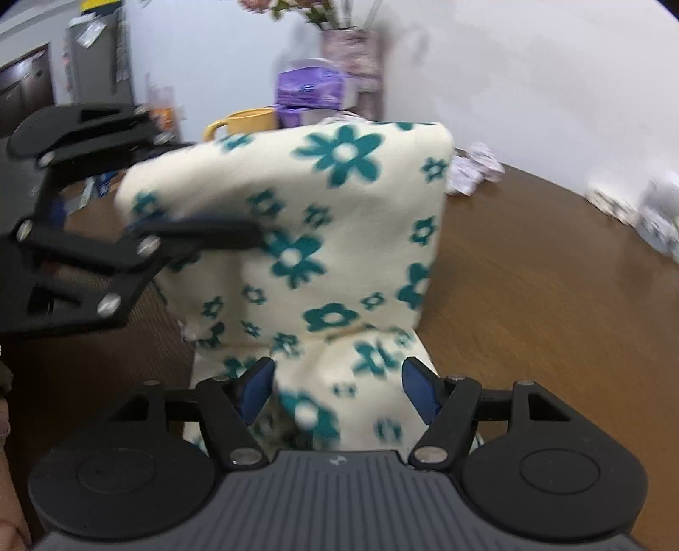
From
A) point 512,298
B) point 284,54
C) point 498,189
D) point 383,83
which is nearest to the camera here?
point 512,298

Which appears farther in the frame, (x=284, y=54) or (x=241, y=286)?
(x=284, y=54)

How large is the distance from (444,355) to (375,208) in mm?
111

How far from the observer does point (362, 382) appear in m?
0.165

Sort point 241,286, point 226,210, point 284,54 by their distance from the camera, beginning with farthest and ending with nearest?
point 284,54, point 241,286, point 226,210

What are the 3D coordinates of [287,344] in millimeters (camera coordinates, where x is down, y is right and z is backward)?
(34, -30, -180)

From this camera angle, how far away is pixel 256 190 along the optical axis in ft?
0.421

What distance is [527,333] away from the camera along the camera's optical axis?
20.8 cm

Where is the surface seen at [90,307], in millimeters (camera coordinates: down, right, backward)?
(8, -100, -98)

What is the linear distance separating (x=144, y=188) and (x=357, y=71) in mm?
601

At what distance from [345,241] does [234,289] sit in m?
0.063

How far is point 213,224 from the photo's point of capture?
0.420 ft

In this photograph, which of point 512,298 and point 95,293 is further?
point 512,298

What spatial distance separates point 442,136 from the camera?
13.7 cm

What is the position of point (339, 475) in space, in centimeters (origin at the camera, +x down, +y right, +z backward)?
(3.5, 0.0, -5.1)

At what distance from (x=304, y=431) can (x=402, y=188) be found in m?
0.128

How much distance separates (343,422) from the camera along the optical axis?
151 mm

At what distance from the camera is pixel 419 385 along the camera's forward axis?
110mm

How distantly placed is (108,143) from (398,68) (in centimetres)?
67.0

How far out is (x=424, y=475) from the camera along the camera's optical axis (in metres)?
0.050

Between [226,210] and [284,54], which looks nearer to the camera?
[226,210]

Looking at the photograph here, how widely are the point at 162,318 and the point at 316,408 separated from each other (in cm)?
15.3

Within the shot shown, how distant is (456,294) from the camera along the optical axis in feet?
0.797
